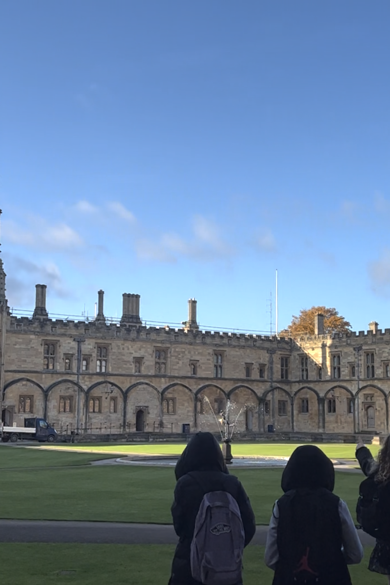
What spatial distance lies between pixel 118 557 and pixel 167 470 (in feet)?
39.6

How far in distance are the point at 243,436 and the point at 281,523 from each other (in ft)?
145

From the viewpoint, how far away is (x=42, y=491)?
15898mm

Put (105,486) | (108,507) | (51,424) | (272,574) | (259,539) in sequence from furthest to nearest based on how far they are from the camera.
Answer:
(51,424)
(105,486)
(108,507)
(259,539)
(272,574)

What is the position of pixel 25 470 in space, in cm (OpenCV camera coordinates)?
(-484, 509, 2098)

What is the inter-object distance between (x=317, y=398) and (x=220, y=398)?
24.9 ft

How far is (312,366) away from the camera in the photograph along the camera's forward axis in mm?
57938

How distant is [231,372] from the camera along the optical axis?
56531 millimetres

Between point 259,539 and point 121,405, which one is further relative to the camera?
point 121,405

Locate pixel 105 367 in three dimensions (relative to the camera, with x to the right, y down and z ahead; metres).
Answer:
(-6.29, 5.28, 51.69)

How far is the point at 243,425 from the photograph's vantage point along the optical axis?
56.2 metres

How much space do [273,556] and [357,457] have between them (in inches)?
55.9

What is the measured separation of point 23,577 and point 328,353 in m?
50.1

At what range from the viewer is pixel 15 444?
122ft

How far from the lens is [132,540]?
10.2 meters

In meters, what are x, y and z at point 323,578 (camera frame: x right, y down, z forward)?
(0.90, 2.02, 5.18)

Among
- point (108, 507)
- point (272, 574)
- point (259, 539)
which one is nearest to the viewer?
point (272, 574)

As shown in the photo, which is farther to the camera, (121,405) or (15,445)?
(121,405)

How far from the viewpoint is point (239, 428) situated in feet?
183

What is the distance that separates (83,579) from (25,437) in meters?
35.5

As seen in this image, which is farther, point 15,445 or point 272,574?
point 15,445

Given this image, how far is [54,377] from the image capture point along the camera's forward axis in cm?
4928

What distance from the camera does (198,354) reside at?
181 ft
